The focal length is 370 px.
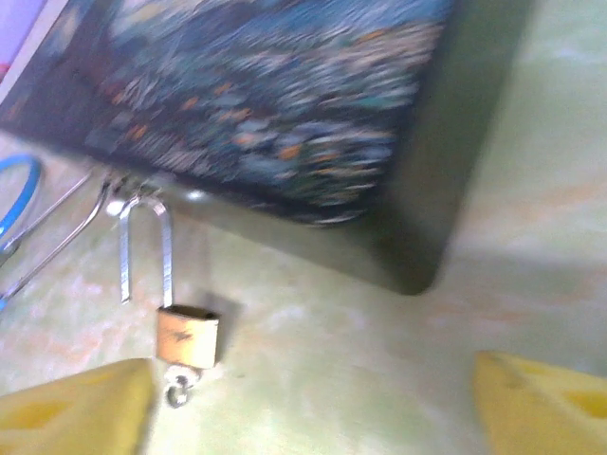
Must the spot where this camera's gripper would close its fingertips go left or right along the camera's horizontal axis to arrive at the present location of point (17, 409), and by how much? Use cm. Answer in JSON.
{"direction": "left", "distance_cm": 5.7}

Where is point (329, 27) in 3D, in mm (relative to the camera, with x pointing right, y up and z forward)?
(7, 57, 104)

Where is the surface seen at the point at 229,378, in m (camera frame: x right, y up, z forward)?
(-0.037, -0.072, 0.177)

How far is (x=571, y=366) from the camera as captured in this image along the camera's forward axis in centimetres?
12.0

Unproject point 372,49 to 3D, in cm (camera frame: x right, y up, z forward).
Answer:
(1.7, 4.5, 9.3)

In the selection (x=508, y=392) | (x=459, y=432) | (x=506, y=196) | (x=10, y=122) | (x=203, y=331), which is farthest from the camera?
(x=10, y=122)

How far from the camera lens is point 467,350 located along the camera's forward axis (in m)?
0.14

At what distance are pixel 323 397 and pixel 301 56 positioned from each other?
0.13 metres

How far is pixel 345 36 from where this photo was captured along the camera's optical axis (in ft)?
0.33

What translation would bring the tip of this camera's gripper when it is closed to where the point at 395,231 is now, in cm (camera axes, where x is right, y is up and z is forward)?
(2.1, 3.6, 0.2)

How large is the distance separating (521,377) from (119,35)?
0.20 m

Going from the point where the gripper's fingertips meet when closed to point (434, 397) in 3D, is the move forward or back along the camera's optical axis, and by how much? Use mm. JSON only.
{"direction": "forward", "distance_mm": 41}

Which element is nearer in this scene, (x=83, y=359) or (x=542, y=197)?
(x=542, y=197)

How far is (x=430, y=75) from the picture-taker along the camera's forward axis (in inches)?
3.29

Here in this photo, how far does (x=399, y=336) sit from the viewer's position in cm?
14.8

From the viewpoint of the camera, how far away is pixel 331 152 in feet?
0.29

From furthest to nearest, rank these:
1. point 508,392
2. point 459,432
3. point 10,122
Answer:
1. point 10,122
2. point 459,432
3. point 508,392

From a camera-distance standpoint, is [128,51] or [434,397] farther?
[128,51]

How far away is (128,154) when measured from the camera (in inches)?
5.10

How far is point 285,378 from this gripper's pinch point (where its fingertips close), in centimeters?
7.8

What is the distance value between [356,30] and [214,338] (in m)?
0.14

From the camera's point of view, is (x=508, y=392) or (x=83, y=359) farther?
(x=83, y=359)

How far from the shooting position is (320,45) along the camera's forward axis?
103mm

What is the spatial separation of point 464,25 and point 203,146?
77 mm

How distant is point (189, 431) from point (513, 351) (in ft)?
0.48

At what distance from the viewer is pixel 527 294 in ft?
0.43
